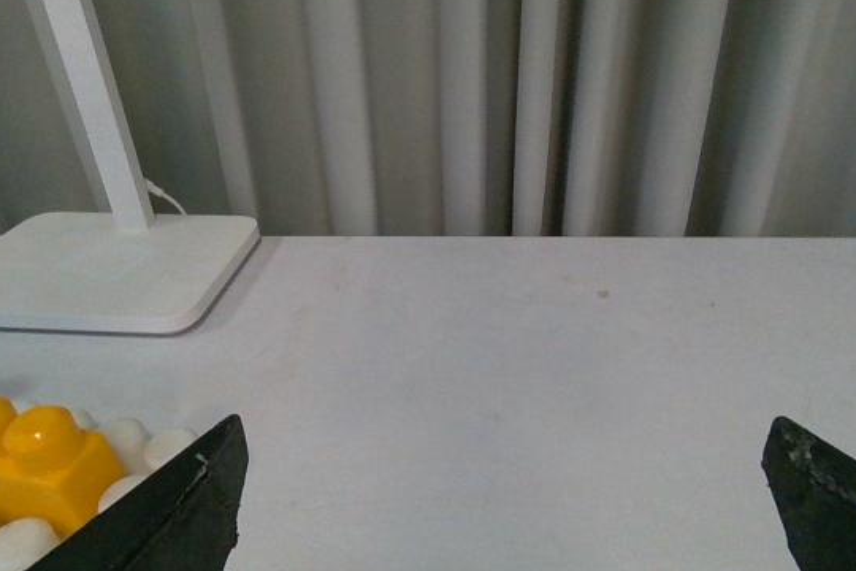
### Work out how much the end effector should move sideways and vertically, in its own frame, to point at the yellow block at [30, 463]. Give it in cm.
Move 17.4 centimeters left and 11.7 centimeters down.

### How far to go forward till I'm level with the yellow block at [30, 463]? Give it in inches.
4.2 inches.

